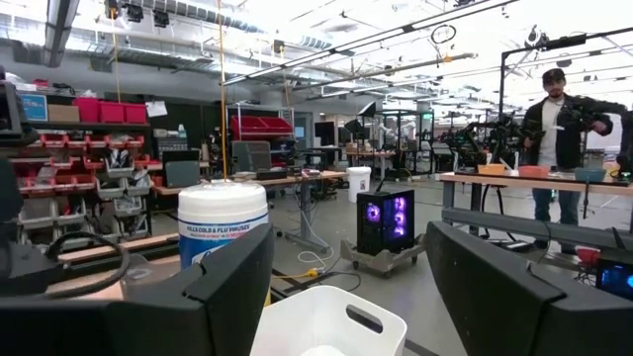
Q1. Work out whether the spot at pixel (143, 225) or the spot at pixel (194, 111) is the more distant one.
A1. It's the spot at pixel (194, 111).

Q2. Find the distance between the spot at pixel (421, 81) and the spot at pixel (298, 271).
A2. About 4.14 m apart.

Q3. Distance of the spot at pixel (356, 154) from the lens?
A3. Looks like 4.84 m.

Q4. Estimate the real-world distance between the spot at pixel (83, 70) and the spot at pixel (143, 225).
A4. Approximately 3.43 m.

Q5. distance camera the spot at pixel (83, 70)
A5. About 4.44 m from the camera.

Q6. How distant is the spot at pixel (356, 154) from the spot at pixel (194, 111)?
A6. I'd say 2.48 m.

Q7. Who's closer to the camera, the spot at pixel (298, 271) or the spot at pixel (421, 81)?
A7. The nearer one is the spot at pixel (298, 271).

